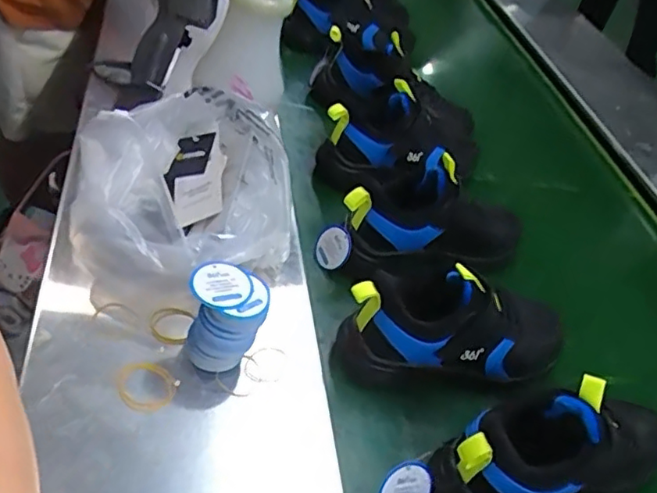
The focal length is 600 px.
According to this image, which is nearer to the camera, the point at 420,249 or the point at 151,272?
the point at 151,272

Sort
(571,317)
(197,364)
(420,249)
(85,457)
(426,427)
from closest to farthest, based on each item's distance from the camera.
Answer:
(85,457), (197,364), (426,427), (420,249), (571,317)

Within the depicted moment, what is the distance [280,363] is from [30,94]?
77.8 centimetres

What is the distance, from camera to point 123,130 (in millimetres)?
518

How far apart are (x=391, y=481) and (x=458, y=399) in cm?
11.9

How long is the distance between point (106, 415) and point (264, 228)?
206 mm

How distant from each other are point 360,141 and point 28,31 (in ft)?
1.911

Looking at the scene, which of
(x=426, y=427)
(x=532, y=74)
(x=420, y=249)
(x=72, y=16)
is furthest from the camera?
(x=532, y=74)

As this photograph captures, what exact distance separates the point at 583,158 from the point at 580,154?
0.013 meters

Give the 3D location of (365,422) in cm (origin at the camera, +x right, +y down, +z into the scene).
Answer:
(3.3, 15.6, 53.0)

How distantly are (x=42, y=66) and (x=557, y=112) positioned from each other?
883 millimetres

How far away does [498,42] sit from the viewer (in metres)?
1.231

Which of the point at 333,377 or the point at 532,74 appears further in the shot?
the point at 532,74

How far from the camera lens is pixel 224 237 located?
0.519m

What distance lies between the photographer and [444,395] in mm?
548

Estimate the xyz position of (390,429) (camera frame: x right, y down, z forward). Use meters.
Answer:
(0.056, 0.163, 0.531)

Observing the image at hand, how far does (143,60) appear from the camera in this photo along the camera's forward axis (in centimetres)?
70.8

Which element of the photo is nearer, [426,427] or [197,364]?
[197,364]

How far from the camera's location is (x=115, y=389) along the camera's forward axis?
454 mm

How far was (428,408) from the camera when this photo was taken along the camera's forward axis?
54.3 cm

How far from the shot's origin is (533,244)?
710 millimetres

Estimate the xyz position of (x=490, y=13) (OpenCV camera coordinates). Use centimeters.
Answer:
(34.0, -49.0, 125.6)

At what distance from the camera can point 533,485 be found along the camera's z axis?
1.450 ft
